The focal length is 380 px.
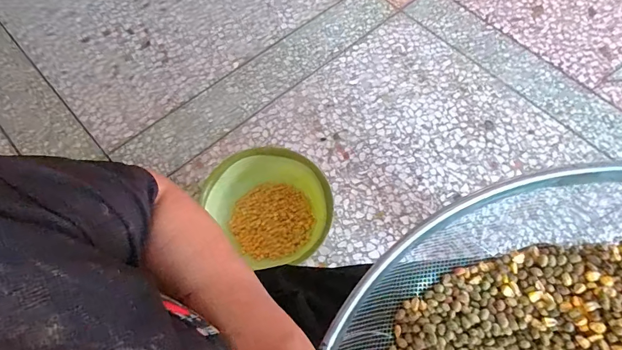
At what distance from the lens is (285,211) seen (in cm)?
83.8

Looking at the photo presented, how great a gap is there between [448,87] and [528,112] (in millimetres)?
208

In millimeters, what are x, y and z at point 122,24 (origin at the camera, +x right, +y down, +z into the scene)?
(-535, -427, 1093)

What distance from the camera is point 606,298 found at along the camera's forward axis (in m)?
0.34

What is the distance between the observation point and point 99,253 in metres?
0.23

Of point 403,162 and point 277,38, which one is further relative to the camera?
point 277,38

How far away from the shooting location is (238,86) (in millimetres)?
1010

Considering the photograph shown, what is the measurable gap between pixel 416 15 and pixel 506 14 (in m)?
0.26

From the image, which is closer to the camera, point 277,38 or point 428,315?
point 428,315

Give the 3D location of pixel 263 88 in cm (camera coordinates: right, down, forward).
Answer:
(-12.5, -22.7, 100.6)

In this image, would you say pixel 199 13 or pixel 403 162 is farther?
pixel 199 13

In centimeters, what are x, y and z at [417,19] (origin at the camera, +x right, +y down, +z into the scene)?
(30.9, -45.1, 111.5)

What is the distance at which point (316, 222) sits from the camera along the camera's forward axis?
827mm

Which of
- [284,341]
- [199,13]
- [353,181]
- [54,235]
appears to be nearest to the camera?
[54,235]

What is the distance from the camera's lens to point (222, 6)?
3.679 feet

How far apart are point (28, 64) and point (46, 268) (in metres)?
1.05

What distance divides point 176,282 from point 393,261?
18.5cm

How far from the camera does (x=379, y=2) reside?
1.14 meters

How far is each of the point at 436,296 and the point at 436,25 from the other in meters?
0.95

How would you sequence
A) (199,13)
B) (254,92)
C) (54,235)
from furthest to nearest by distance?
1. (199,13)
2. (254,92)
3. (54,235)

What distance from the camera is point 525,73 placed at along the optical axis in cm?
103.5

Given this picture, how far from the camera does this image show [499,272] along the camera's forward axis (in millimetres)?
371

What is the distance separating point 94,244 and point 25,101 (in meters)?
0.97
